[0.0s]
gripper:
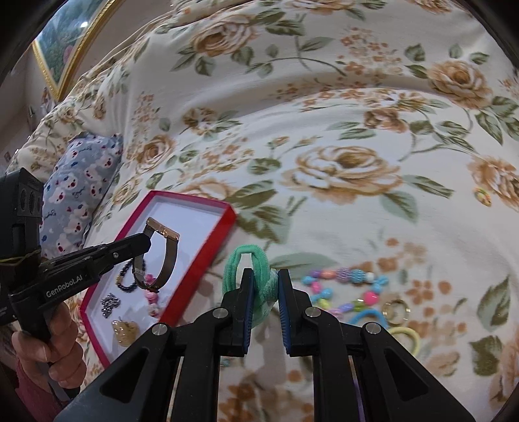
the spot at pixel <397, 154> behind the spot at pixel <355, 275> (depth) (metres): 0.061
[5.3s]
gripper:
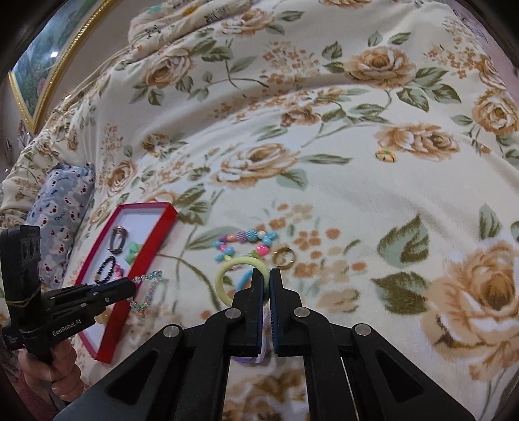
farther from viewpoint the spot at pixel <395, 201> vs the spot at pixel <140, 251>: spot at pixel <140, 251>
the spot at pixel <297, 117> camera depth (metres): 0.373
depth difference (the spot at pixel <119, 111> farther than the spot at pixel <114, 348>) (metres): 0.279
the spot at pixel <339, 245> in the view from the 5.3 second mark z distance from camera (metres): 0.182
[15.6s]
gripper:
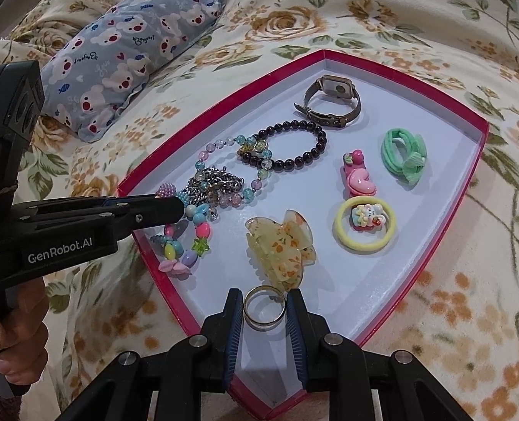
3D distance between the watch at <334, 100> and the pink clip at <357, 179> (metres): 0.120
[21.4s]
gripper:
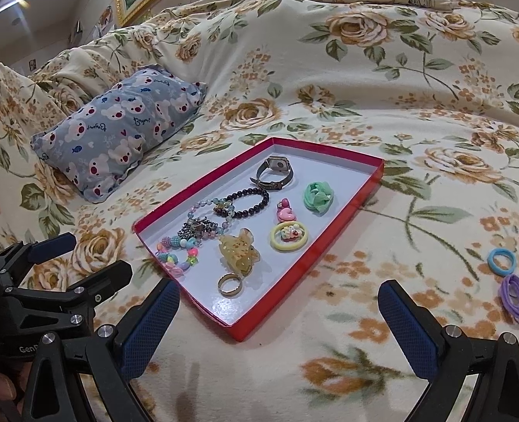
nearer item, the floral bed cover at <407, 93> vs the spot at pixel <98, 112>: floral bed cover at <407, 93>
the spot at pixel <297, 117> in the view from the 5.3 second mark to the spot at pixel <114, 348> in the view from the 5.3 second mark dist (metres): 0.527
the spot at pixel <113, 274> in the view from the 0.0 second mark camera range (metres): 0.282
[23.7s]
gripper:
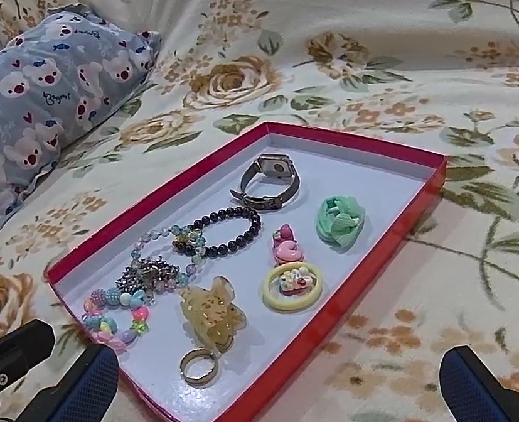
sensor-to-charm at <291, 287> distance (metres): 0.248
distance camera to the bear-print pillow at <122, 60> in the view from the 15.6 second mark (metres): 0.390
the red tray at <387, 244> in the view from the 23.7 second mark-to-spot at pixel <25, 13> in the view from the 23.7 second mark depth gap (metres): 0.480
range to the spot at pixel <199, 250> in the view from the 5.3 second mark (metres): 0.249
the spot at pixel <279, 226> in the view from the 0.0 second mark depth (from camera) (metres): 0.232
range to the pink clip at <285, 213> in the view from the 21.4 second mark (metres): 0.266
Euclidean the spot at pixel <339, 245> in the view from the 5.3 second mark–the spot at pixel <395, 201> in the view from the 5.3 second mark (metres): 0.084
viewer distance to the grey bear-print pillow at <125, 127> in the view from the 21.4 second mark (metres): 0.570
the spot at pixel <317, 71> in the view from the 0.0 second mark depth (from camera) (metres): 0.329
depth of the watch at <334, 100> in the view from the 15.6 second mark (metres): 0.219
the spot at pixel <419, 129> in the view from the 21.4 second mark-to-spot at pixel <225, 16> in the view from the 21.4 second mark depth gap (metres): 0.222
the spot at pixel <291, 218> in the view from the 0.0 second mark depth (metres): 0.232
